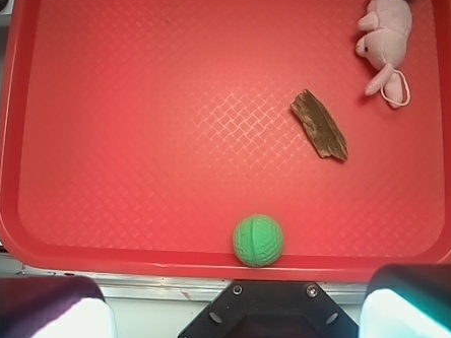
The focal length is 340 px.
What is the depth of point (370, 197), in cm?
28.6
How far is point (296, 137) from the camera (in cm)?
29.2
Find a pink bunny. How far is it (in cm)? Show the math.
Pixel: (387, 21)
Edge pixels: (357, 45), (405, 47)
Size in the image = √((405 - 357)² + (47 - 45)²) = 48 px
Physical size ≈ 4.0 cm
Depth = focal length · physical size / size in the image = 340 · 4.0 / 48 = 28.3 cm
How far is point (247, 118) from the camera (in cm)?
29.5
